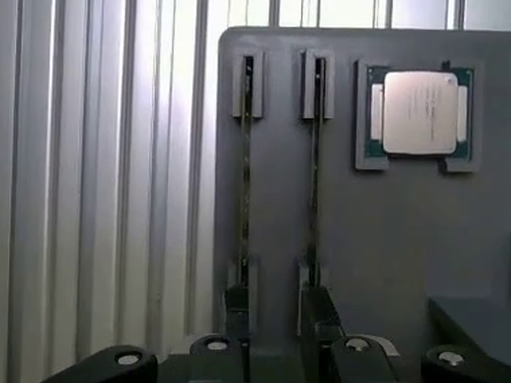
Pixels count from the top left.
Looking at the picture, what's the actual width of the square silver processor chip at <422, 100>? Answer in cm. 3.8 cm
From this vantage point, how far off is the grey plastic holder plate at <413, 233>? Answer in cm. 28.4 cm
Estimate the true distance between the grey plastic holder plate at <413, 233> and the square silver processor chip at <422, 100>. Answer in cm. 7.2 cm
